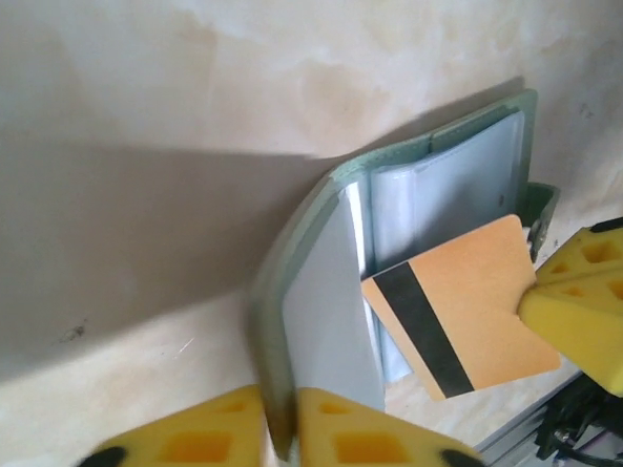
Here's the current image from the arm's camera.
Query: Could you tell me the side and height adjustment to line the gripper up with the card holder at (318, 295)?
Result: 10 millimeters to the right; 9 millimeters up.
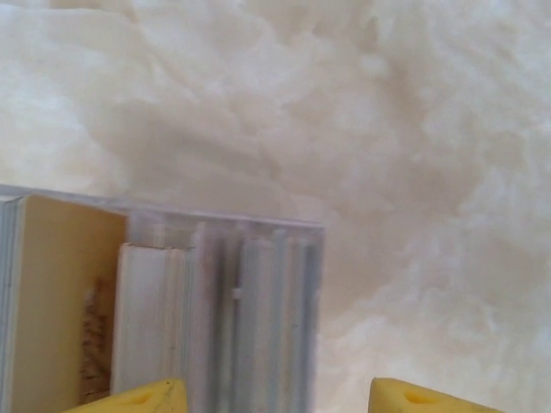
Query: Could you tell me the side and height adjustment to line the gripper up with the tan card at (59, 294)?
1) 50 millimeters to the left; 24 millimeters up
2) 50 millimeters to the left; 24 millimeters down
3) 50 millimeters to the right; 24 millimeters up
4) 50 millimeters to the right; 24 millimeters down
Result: 1)
